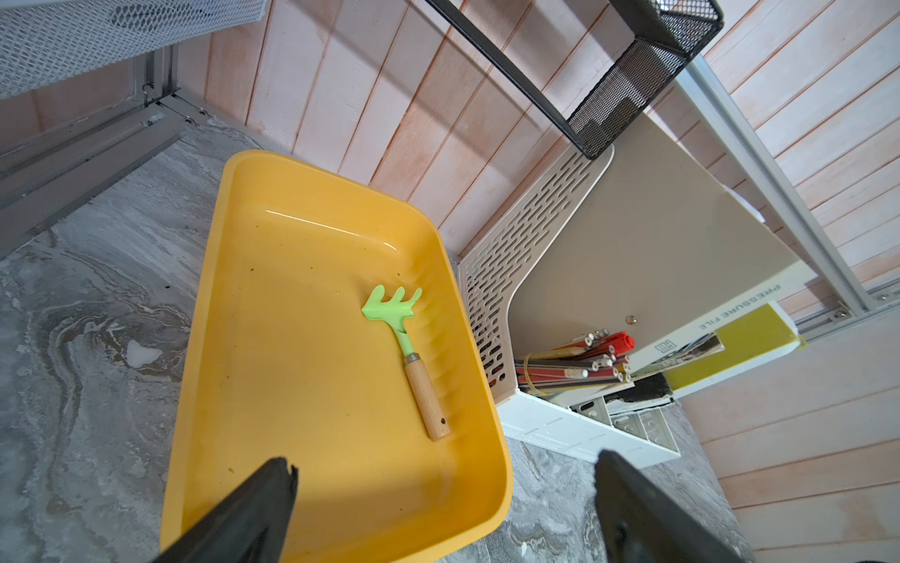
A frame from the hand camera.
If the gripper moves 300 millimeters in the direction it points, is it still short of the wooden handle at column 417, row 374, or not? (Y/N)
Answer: N
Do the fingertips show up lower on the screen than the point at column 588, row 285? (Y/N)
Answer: Y
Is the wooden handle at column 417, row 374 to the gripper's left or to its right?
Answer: left
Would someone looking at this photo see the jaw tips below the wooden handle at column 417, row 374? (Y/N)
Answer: Y
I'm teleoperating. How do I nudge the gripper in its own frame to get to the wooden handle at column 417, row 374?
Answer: left 27 millimeters, down 145 millimeters, forward 205 millimeters
